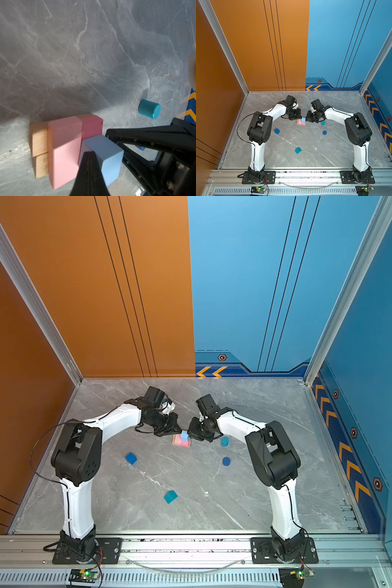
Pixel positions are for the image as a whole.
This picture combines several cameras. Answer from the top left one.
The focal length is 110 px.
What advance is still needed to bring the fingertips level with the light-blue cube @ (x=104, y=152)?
0.8 cm.
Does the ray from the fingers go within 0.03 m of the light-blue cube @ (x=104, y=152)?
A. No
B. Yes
B. Yes
